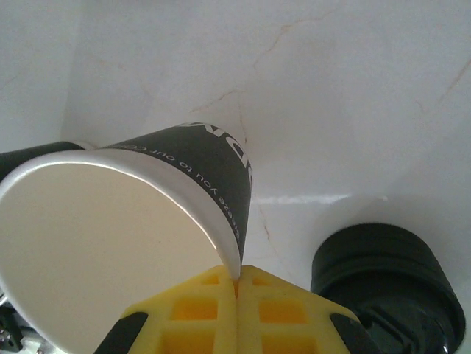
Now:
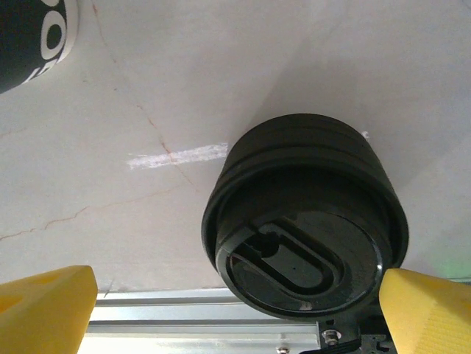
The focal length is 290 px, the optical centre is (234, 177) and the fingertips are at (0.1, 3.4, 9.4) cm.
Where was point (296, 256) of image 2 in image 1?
[385, 332]
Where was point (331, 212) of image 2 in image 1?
[415, 306]
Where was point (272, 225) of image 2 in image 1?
[368, 308]
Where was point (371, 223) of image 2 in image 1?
[438, 315]
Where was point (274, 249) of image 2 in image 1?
[370, 325]
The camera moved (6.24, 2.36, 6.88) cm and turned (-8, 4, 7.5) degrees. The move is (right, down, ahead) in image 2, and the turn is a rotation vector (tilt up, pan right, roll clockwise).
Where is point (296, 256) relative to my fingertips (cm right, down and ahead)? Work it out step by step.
In image 1: (385, 332)
Lens distortion: small
With the camera's turn undone = (385, 332) rotated by (8, -4, -7.5) degrees = (367, 262)
Parallax in x = 367 - 296 = 71 px
Pixels from centre = 367 - 234 = 133 px
Depth = (focal length * move right - pixels from centre * move ahead) / parallax = (290 * 6.24 - 133 * 6.88) / 71 = (1809.6 - 915.04) / 71 = 894.56 / 71 = 12.6 cm
Right of the camera = (x - centre x) * depth / focal length = (296 - 234) * 12.6 / 290 = 2.7 cm
Down from the camera = (y - centre y) * depth / focal length = (256 - 177) * 12.6 / 290 = 3.4 cm
From the fingertips = (right, down, depth) - fingertips = (2.7, 3.4, 12.6) - (0.1, 3.4, 9.4) = (2.6, 0.0, 3.2) cm
Is that point where the fingertips would close? no
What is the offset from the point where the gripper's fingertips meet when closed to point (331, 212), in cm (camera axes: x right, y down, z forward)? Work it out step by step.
In image 1: (415, 306)
Lens distortion: small
With the camera's turn undone = (415, 306) rotated by (8, -4, -7.5) degrees = (392, 235)
Parallax in x = 392 - 331 = 61 px
Pixels from centre = 392 - 234 = 158 px
Depth = (focal length * move right - pixels from centre * move ahead) / parallax = (290 * 6.24 - 158 * 6.88) / 61 = (1809.6 - 1087.04) / 61 = 722.56 / 61 = 11.8 cm
Right of the camera = (x - centre x) * depth / focal length = (331 - 234) * 11.8 / 290 = 3.9 cm
Down from the camera = (y - centre y) * depth / focal length = (212 - 177) * 11.8 / 290 = 1.4 cm
From the fingertips = (right, down, depth) - fingertips = (3.9, 1.4, 11.8) - (0.1, 3.4, 9.4) = (3.8, -2.0, 2.4) cm
Is that point where the fingertips would close? no
